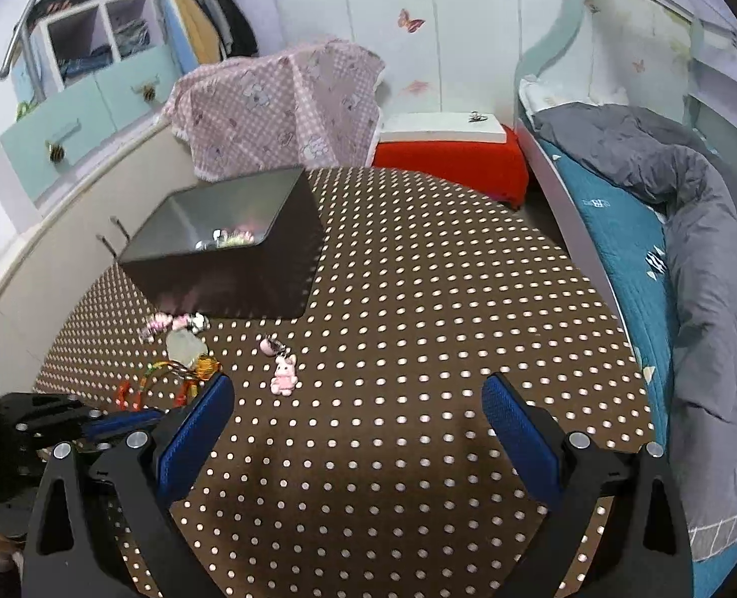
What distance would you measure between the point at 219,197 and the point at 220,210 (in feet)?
0.05

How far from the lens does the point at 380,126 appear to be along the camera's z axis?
1209 mm

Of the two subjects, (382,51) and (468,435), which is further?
(382,51)

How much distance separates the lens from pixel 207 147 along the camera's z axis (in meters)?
0.87

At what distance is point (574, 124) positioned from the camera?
844 mm

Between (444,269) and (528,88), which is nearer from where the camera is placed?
(444,269)

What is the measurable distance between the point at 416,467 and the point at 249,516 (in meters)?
0.09

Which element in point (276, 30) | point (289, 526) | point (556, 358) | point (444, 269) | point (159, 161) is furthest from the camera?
point (276, 30)

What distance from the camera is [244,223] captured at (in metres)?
0.26

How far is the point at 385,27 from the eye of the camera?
1.01m

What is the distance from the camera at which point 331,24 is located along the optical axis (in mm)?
1021

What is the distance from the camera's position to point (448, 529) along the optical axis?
11.2cm

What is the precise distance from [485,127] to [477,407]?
132.9cm

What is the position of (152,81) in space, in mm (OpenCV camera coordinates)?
(-741, -752, 677)

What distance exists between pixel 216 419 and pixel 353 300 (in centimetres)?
13.2

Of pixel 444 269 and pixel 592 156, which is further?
pixel 592 156

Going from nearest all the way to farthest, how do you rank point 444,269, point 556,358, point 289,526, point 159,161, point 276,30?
1. point 289,526
2. point 556,358
3. point 444,269
4. point 159,161
5. point 276,30

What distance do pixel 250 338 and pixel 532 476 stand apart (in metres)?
0.18

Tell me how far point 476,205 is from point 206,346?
0.811 feet

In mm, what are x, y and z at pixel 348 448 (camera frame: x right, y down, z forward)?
(-10, 77, 147)

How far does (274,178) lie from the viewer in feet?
0.73

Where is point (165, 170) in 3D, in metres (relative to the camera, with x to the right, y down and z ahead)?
(-0.645, -0.407, 0.778)

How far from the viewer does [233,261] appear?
0.17m
